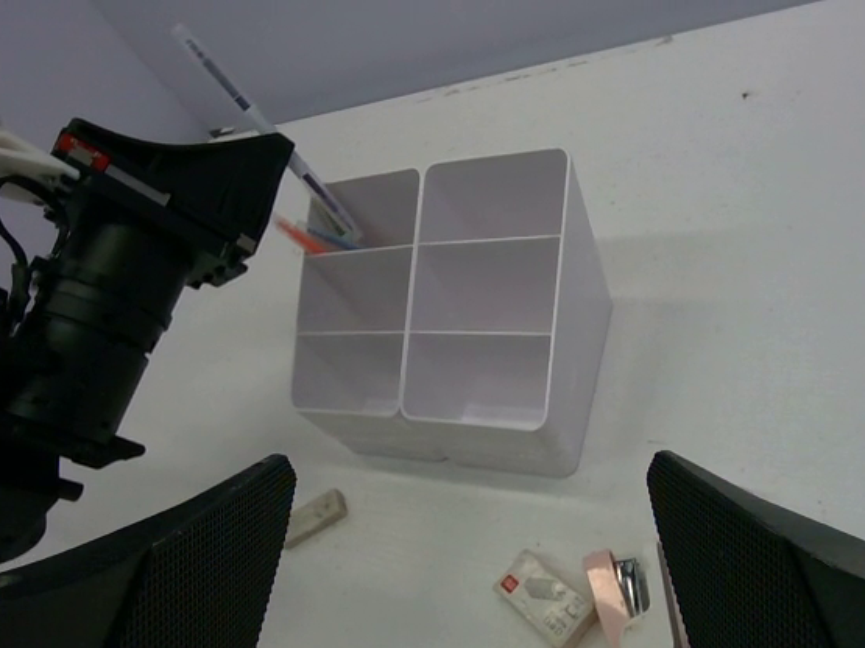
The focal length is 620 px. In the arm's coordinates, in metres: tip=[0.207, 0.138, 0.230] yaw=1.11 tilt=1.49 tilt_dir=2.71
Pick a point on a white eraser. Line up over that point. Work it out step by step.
White eraser: at (544, 589)
Where the gripper would land: (641, 629)
Gap right in the image ~ -0.050 m
Gap up in the image ~ 0.027 m
Image right, in the arm's axes = (cos(yaw), sin(yaw)) = (cos(1.11), sin(1.11)) = (0.445, 0.896)
Image up, in the arm's axes = (-sin(yaw), cos(yaw)) = (-0.896, 0.445)
Move = gap right * image right + gap up * image up = -0.050 * (0.445, 0.896) + 0.027 * (-0.896, 0.445) = (-0.046, -0.033) m
Target = tip + move = (0.207, 0.138) + (-0.046, -0.033) = (0.161, 0.105) m
Length of the move = sqrt((-0.046)**2 + (-0.033)**2) = 0.057 m
Already lined up (within 0.02 m)? 0.057 >= 0.02, so no
